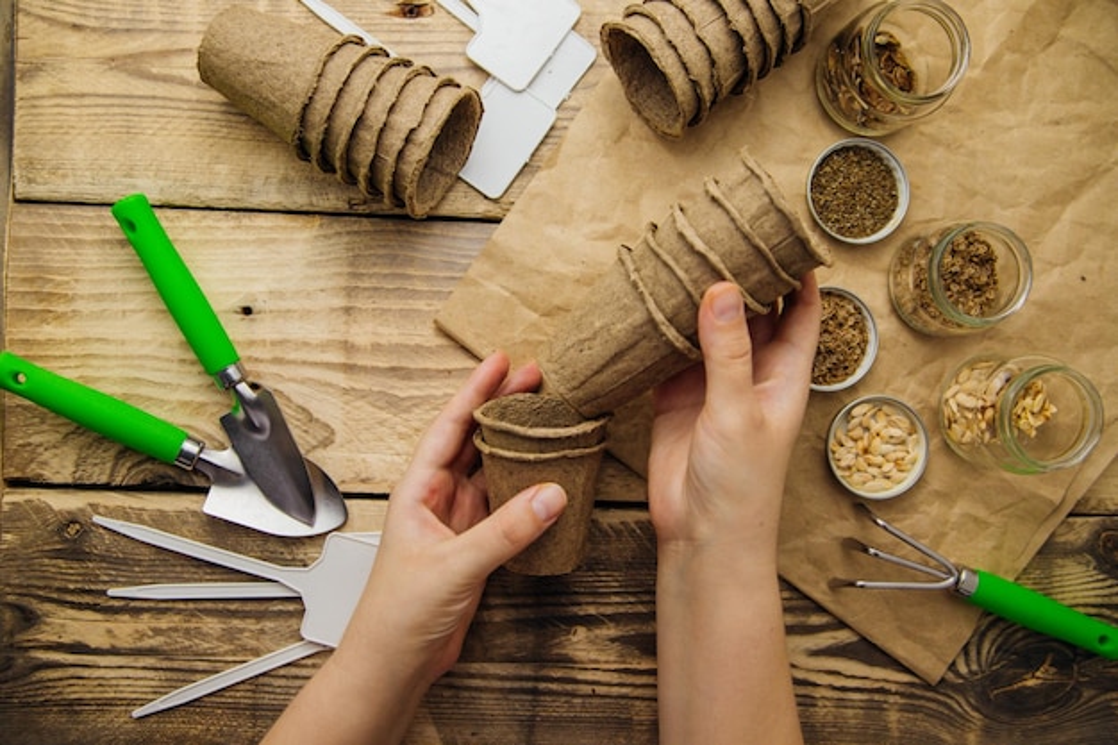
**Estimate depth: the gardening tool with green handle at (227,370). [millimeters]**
611 mm

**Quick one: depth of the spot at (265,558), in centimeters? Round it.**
64 cm

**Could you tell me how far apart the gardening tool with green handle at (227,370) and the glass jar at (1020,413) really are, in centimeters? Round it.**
42 cm

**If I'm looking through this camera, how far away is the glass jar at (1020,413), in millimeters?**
604 mm

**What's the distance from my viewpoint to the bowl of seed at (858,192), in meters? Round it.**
0.61 m

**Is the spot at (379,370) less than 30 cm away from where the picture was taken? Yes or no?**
No

